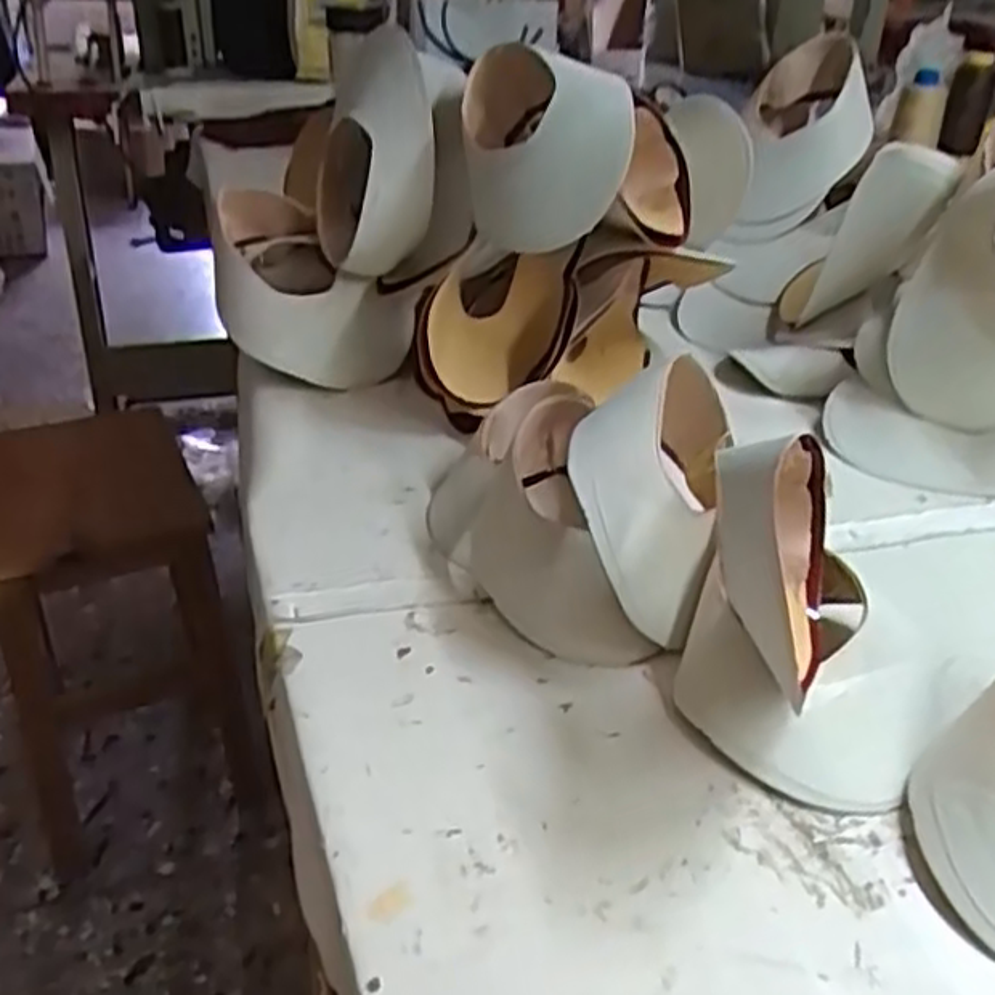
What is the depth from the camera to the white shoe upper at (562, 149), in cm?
76.8
